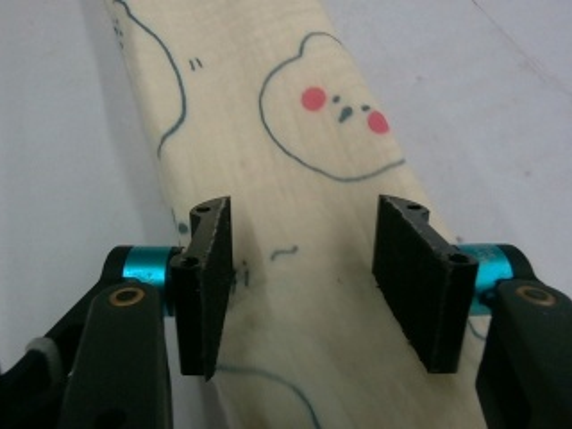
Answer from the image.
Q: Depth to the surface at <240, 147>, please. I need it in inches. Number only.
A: 4.8
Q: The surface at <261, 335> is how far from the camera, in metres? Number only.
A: 0.090
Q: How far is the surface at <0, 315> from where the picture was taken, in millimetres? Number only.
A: 108
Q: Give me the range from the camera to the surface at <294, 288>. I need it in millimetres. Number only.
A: 96
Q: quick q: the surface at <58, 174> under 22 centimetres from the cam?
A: Yes.
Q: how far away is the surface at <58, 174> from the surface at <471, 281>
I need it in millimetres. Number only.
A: 128
